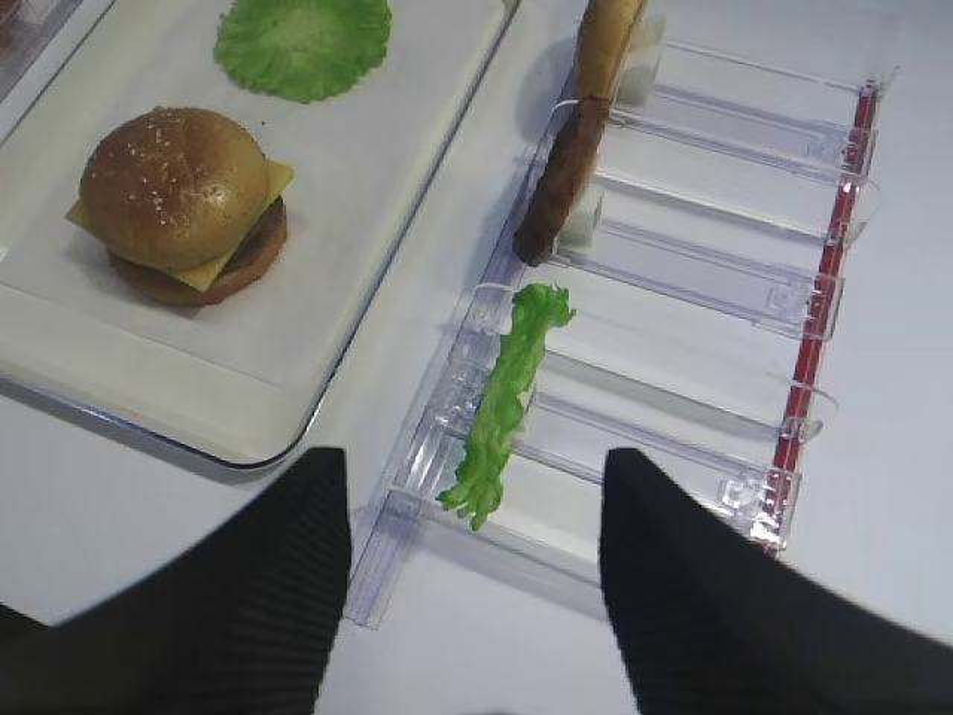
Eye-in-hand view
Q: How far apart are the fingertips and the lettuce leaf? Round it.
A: Looks like 16 cm.
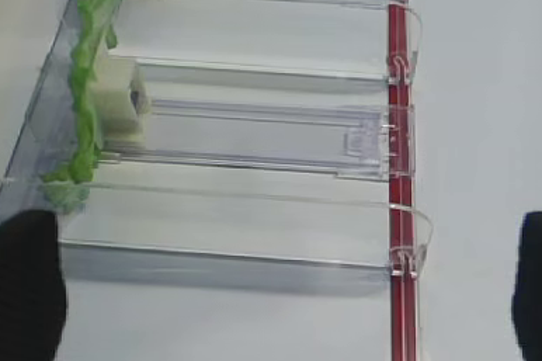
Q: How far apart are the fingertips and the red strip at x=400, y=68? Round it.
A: Looks like 25 cm.
